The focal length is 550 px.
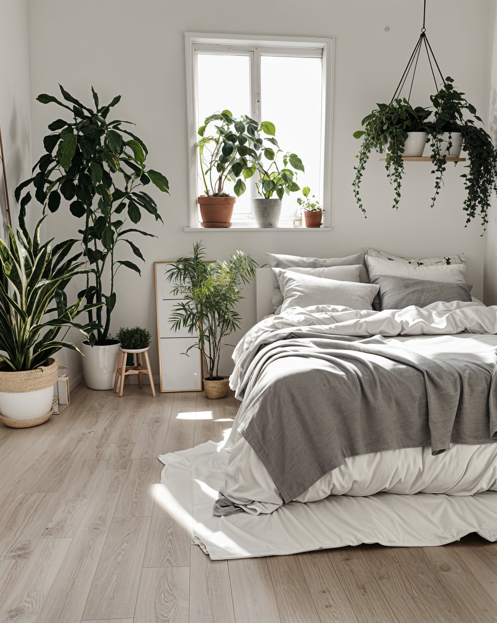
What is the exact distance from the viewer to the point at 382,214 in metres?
4.33

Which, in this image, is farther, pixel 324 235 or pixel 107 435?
pixel 324 235

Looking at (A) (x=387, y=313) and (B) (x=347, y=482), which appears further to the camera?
(A) (x=387, y=313)

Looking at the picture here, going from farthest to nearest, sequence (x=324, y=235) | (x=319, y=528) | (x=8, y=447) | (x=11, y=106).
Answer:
1. (x=324, y=235)
2. (x=11, y=106)
3. (x=8, y=447)
4. (x=319, y=528)

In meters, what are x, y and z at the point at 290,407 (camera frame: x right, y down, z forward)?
(0.17, 0.39, 2.21)

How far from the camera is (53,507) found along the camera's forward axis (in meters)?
2.32

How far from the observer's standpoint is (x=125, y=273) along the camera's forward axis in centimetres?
413

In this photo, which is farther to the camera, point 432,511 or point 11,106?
point 11,106

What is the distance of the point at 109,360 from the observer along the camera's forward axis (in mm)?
3928

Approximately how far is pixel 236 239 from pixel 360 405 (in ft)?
7.44

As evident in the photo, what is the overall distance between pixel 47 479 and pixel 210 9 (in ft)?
11.0

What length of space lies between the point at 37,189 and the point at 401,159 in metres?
2.45

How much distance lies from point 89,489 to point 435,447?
5.01 feet

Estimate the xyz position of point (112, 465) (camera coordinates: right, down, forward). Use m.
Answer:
(-0.69, 0.77, 2.75)

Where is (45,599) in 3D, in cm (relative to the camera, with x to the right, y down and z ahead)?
(-65, 92, 174)

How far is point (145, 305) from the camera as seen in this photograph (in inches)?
164

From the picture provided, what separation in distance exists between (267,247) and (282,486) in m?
2.40

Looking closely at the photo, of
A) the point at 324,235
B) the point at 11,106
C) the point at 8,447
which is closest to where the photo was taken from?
the point at 8,447

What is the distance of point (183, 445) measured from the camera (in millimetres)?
3000

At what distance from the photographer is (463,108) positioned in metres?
4.22

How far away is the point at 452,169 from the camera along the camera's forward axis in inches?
170

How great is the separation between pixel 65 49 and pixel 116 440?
2.77 meters

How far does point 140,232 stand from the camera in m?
3.93
